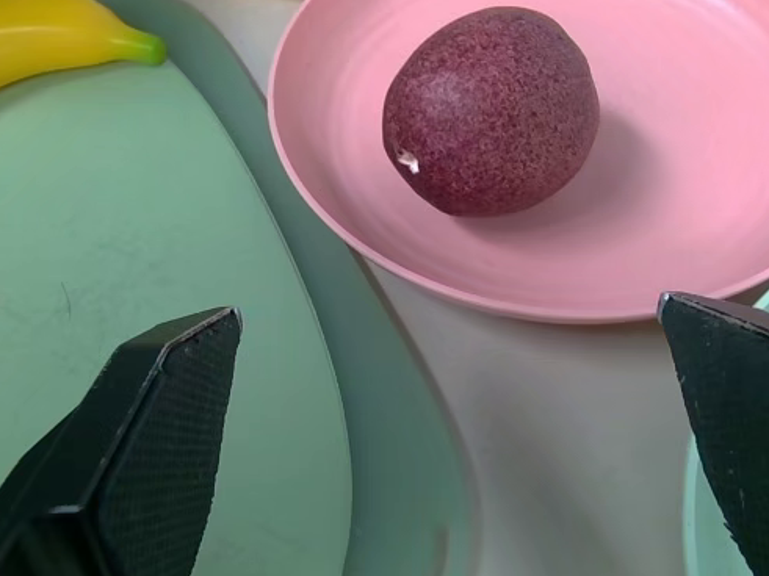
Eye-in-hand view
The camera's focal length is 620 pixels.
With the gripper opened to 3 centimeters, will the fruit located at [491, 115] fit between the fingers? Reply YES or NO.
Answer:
NO
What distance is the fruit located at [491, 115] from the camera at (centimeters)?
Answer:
16.4 centimeters
